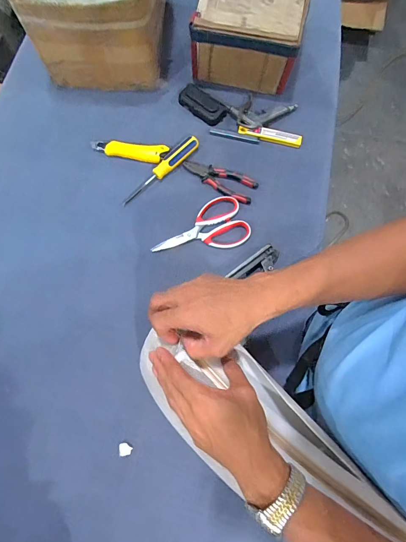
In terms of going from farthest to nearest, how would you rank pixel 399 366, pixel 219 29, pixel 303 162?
1. pixel 303 162
2. pixel 219 29
3. pixel 399 366

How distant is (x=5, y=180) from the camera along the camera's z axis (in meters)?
0.655

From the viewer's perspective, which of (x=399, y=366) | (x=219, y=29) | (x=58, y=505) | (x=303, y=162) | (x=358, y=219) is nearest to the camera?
(x=399, y=366)

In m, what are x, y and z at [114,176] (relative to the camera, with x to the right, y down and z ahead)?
(-0.186, -0.199, 0.635)

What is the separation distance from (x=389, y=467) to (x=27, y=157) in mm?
801

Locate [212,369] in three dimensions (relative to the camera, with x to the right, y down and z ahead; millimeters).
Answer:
(10, 120, 389)

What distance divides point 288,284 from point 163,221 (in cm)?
34.2

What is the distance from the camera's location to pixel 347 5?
145.8 centimetres

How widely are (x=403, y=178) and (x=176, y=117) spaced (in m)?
1.285

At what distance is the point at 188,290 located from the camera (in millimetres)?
353

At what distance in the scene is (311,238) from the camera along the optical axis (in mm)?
620

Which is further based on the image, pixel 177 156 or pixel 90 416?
pixel 177 156

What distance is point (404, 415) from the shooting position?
0.282 metres

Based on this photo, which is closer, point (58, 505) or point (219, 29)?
point (58, 505)

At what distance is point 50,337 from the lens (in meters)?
0.562

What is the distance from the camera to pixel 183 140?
0.652 m

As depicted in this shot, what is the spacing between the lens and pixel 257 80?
66.0 cm

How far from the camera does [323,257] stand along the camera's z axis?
1.156ft

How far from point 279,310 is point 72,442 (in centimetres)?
42.3

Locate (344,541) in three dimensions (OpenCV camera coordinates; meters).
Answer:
(0.119, 0.228, 0.278)

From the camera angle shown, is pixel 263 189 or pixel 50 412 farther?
pixel 263 189

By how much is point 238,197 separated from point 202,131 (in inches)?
6.84

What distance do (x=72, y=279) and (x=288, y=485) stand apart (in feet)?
1.536
